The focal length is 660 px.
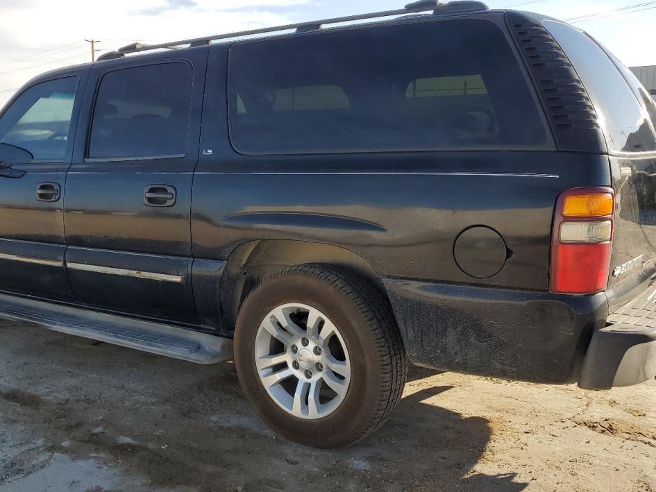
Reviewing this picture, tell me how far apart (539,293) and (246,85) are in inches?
70.5

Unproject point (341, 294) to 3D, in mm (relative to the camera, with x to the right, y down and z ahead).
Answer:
(59, 214, 2915)

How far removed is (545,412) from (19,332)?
3.83 metres

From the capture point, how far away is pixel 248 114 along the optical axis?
336 cm

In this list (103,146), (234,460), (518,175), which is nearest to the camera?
(518,175)

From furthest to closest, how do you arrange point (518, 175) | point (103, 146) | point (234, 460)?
point (103, 146)
point (234, 460)
point (518, 175)

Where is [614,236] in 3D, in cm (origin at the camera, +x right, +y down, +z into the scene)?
(109, -4, 260)

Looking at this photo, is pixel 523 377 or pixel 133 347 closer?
pixel 523 377

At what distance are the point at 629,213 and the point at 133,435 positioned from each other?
250 cm

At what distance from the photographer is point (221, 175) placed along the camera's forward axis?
331 cm

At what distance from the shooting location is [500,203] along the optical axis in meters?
2.58

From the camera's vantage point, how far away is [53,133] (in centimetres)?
416

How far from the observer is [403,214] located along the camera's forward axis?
2780 millimetres

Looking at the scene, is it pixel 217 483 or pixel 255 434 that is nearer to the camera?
pixel 217 483

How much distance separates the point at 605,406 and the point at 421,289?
5.26 feet

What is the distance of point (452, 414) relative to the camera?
361 centimetres

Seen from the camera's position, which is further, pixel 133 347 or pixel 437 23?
pixel 133 347

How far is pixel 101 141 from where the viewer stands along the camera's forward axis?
12.8 ft

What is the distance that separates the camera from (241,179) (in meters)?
3.23

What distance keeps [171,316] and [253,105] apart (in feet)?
4.10

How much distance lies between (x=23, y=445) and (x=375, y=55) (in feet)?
8.20

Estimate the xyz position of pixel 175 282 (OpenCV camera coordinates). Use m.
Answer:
(-0.82, 0.19, 3.49)

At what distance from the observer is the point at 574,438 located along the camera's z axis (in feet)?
10.9
